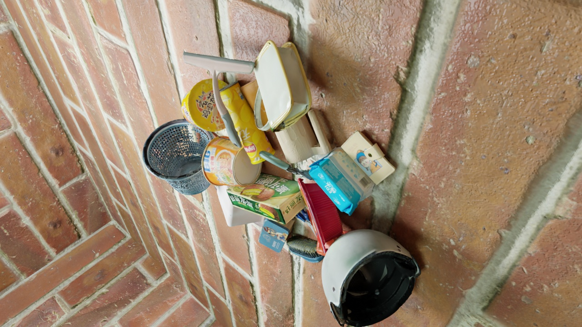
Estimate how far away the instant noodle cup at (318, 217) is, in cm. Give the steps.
Edge pixels: (301, 178), (323, 255)
Real size across the line of sight ≈ 19.6 cm
Size in the image = sqrt((323 - 301)^2 + (255 - 178)^2) = 80 px
Focal length ≈ 420 px
Depth = focal length * real size / size in the image = 420 * 19.6 / 80 = 102.9 cm
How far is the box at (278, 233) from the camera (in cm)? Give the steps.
Edge pixels: (289, 221), (280, 252)
Real size across the line of sight ≈ 10.1 cm
Size in the image = sqrt((289 - 280)^2 + (252 - 221)^2) = 32 px
Depth = focal length * real size / size in the image = 420 * 10.1 / 32 = 132.6 cm
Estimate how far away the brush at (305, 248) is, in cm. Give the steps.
Edge pixels: (288, 239), (323, 257)
Real size across the line of sight ≈ 12.0 cm
Size in the image = sqrt((323 - 288)^2 + (257 - 239)^2) = 39 px
Depth = focal length * real size / size in the image = 420 * 12.0 / 39 = 129.2 cm
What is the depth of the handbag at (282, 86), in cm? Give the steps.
Edge pixels: (271, 41), (273, 131)
Real size across the line of sight ≈ 19.3 cm
Size in the image = sqrt((273 - 271)^2 + (131 - 41)^2) = 90 px
Depth = focal length * real size / size in the image = 420 * 19.3 / 90 = 90.1 cm
